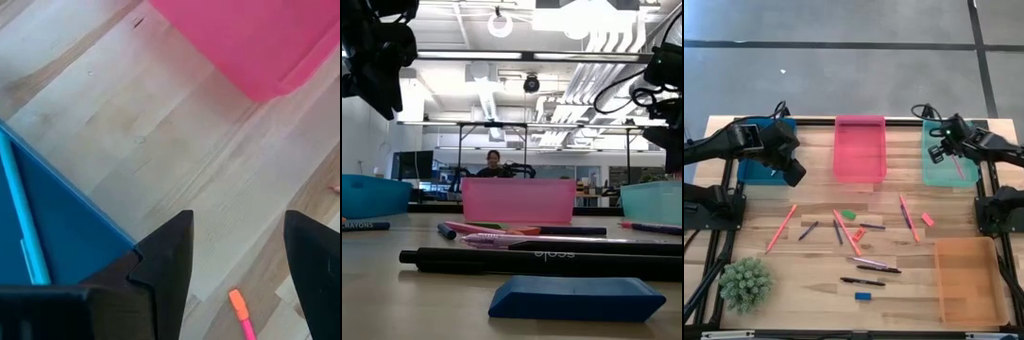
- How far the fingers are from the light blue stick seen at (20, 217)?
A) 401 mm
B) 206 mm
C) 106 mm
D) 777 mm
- B
